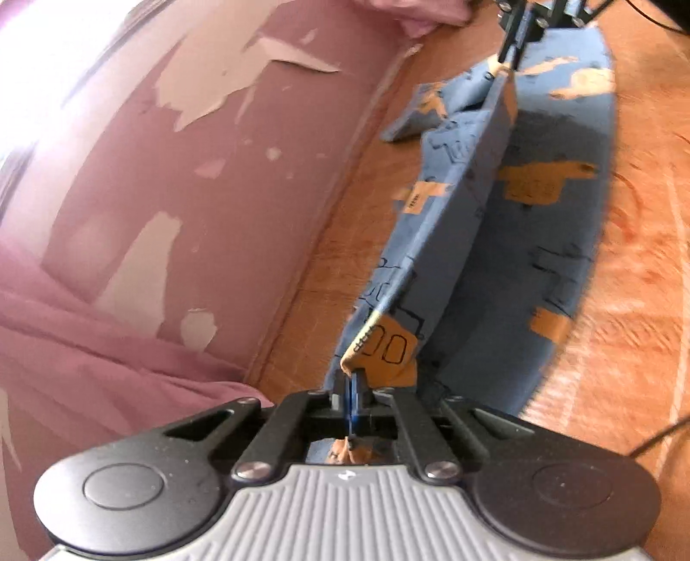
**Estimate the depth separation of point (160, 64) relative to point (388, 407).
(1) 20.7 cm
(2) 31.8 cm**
(2)

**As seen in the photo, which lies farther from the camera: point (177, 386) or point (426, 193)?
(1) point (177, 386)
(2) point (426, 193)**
(1)

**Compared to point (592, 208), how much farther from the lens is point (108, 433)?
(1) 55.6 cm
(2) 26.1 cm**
(2)

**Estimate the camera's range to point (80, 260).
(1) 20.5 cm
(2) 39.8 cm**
(2)

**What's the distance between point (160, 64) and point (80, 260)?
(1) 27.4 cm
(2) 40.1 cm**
(2)

